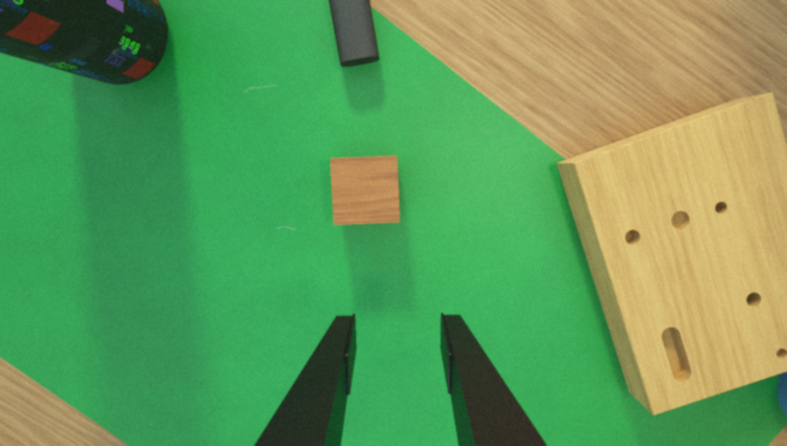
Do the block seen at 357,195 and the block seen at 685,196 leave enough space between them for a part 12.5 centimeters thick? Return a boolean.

false

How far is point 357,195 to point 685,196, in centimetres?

roughly 15.5 centimeters

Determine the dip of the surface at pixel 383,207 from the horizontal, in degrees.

roughly 0°

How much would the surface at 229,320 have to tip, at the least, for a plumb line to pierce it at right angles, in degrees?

roughly 0°

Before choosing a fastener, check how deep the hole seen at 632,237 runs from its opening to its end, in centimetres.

roughly 0.7 centimeters

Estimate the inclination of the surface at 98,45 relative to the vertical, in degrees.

roughly 0°

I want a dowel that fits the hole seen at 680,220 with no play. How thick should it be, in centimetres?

roughly 0.9 centimeters

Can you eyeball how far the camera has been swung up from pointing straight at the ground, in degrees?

roughly 7°

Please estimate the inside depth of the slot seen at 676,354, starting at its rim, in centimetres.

roughly 0.8 centimeters

